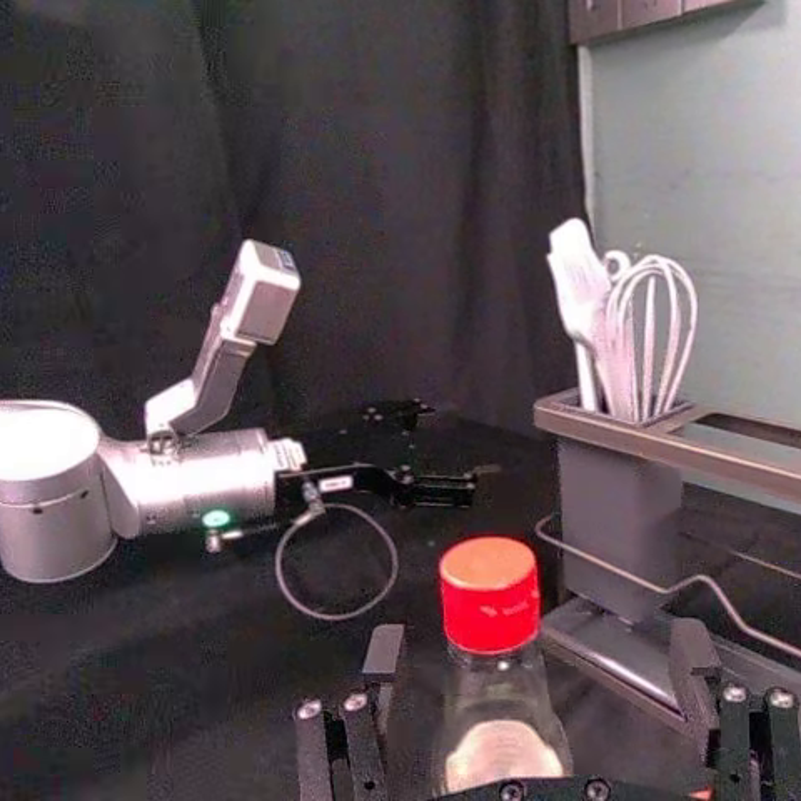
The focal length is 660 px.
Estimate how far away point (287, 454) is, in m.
0.42
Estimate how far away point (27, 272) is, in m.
0.68
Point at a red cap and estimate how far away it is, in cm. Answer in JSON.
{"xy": [488, 574], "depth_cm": 19.2}
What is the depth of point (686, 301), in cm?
91.5
